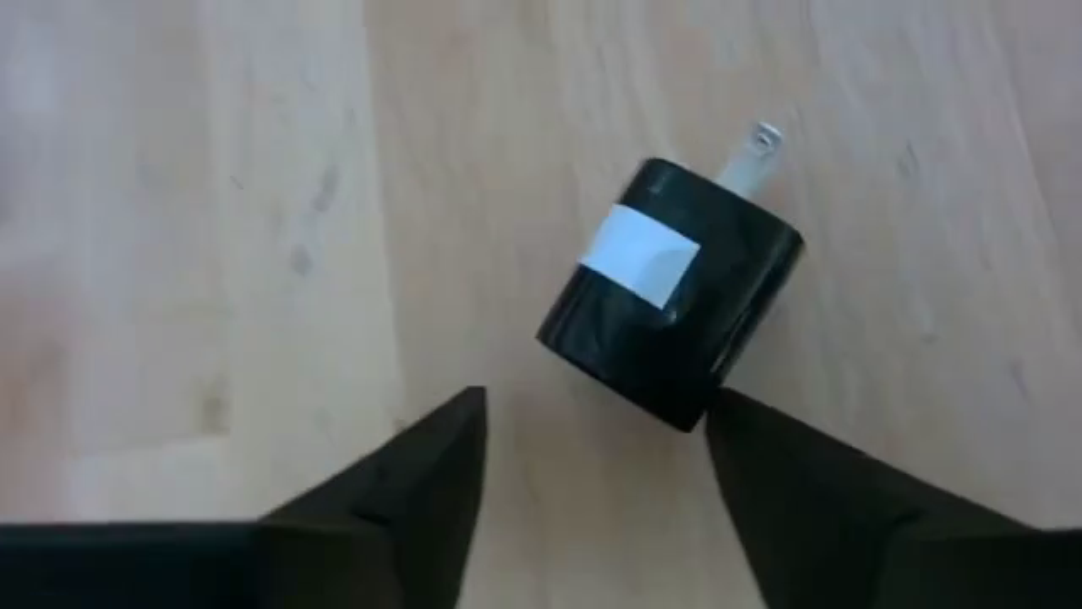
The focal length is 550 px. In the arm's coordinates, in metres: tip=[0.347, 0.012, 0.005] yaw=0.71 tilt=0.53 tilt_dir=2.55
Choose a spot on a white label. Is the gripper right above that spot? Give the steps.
White label: pixel (639, 252)
Going straight down, the gripper lands at: (598, 405)
Offset right in the image: about 0.009 m
Offset up in the image: about 0.024 m
Image right, in the arm's axes = (cos(yaw), sin(yaw)) = (cos(0.71), sin(0.71)) = (0.758, 0.652)
Image up, in the arm's axes = (-sin(yaw), cos(yaw)) = (-0.652, 0.758)
Move = offset right * image right + offset up * image up = 0.009 * (0.758, 0.652) + 0.024 * (-0.652, 0.758) = (-0.009, 0.024) m
New position = tip + move = (0.347, 0.012) + (-0.009, 0.024) = (0.338, 0.036) m
Length of the move = sqrt((-0.009)^2 + 0.024^2) = 0.026 m
Lined up (within 0.02 m)? 0.026 >= 0.02, so no
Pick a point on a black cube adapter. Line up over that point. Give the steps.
Black cube adapter: pixel (685, 264)
Going straight down, the gripper lands at: (598, 405)
Offset right in the image: about 0.016 m
Offset up in the image: about 0.022 m
Image right, in the arm's axes = (cos(yaw), sin(yaw)) = (cos(0.71), sin(0.71)) = (0.758, 0.652)
Image up, in the arm's axes = (-sin(yaw), cos(yaw)) = (-0.652, 0.758)
Move = offset right * image right + offset up * image up = 0.016 * (0.758, 0.652) + 0.022 * (-0.652, 0.758) = (-0.002, 0.027) m
New position = tip + move = (0.347, 0.012) + (-0.002, 0.027) = (0.345, 0.039) m
Length of the move = sqrt((-0.002)^2 + 0.027^2) = 0.027 m
Already lined up (within 0.02 m)? 0.027 >= 0.02, so no
